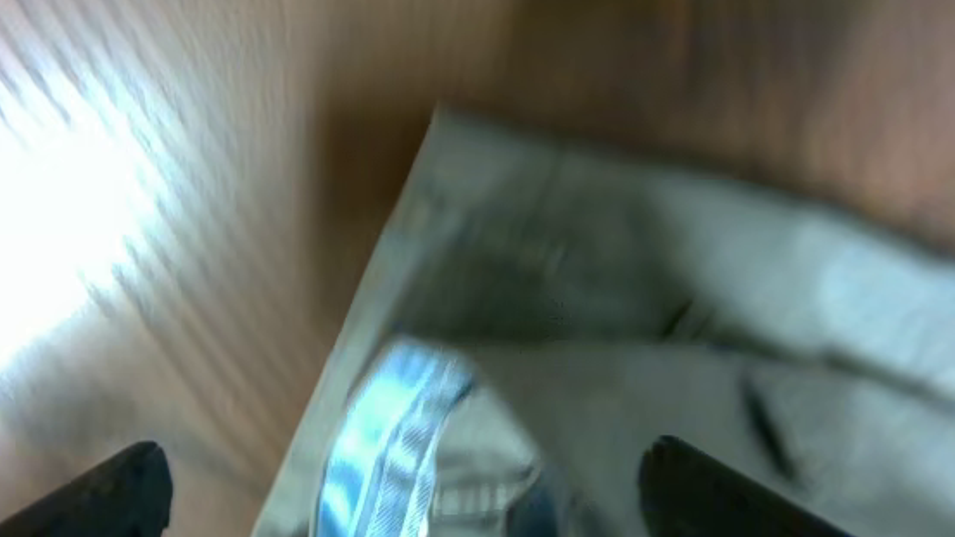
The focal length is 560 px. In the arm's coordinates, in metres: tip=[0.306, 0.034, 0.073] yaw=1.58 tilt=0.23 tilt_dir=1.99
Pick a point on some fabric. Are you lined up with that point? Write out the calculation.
Fabric: at (657, 301)
Where the gripper would land: (345, 283)
Error right in the image ~ 0.111 m
Error up in the image ~ -0.014 m
Image right, in the arm's axes = (cos(yaw), sin(yaw)) = (cos(1.58), sin(1.58)) = (-0.009, 1.000)
Image up, in the arm's axes = (-sin(yaw), cos(yaw)) = (-1.000, -0.009)
Move = error right * image right + error up * image up = 0.111 * (-0.009, 1.000) + (-0.014) * (-1.000, -0.009) = (0.013, 0.111) m
Target = tip + move = (0.306, 0.034) + (0.013, 0.111) = (0.319, 0.145) m
Distance to move = sqrt(0.013**2 + 0.111**2) = 0.112 m
Lined up (within 0.02 m)? 0.112 >= 0.02, so no
